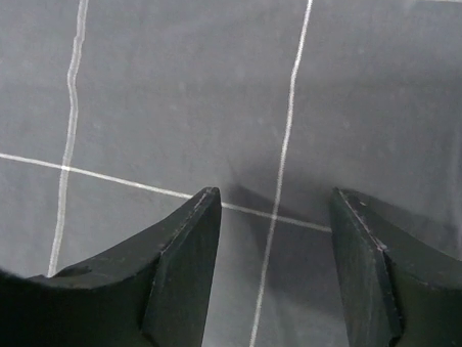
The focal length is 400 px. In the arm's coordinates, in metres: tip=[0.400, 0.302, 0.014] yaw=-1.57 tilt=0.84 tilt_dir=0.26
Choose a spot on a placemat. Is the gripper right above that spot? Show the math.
Placemat: pixel (206, 50)
Going straight down, the gripper lands at: (279, 193)
Gap right in the image ≈ -0.029 m
Gap up in the image ≈ 0.056 m
Image right, in the arm's axes = (cos(yaw), sin(yaw)) = (cos(-1.57), sin(-1.57)) = (0.001, -1.000)
Image up, in the arm's axes = (-sin(yaw), cos(yaw)) = (1.000, 0.001)
Move = gap right × image right + gap up × image up = -0.029 × (0.001, -1.000) + 0.056 × (1.000, 0.001) = (0.056, 0.029) m
New position = tip + move = (0.400, 0.302) + (0.056, 0.029) = (0.456, 0.331) m
Length of the move = √(0.056² + 0.029²) = 0.063 m
Lined up (within 0.02 m)? 0.063 ≥ 0.02, so no
